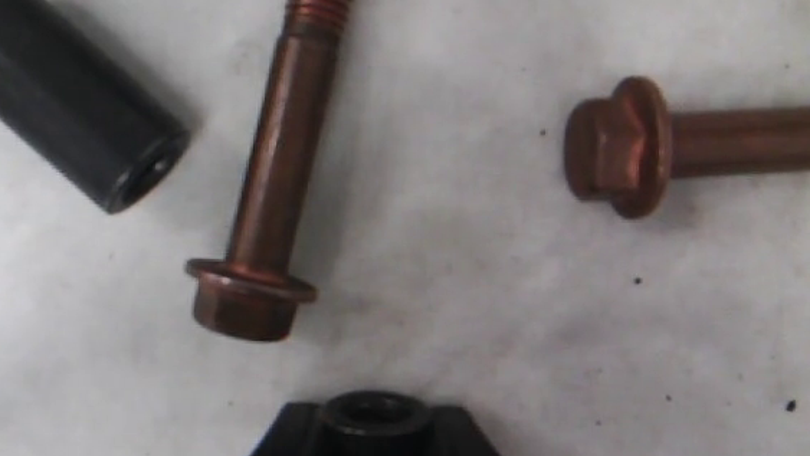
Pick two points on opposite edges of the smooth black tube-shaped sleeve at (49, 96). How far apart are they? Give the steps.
True size ≈ 1.6 cm
Endpoints: (17, 132), (94, 46)
Size in the image = √((94 − 17)² + (132 − 46)²) = 115 px
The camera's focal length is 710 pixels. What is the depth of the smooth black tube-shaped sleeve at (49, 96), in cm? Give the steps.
Distance = focal length × true size / size in the image = 710 × 1.6 / 115 = 9.9 cm
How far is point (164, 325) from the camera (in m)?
0.12
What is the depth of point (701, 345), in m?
0.12
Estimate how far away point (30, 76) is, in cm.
10.0
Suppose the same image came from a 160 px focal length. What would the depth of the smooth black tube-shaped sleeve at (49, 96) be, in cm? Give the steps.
Distance = focal length × true size / size in the image = 160 × 1.6 / 115 = 2.2 cm
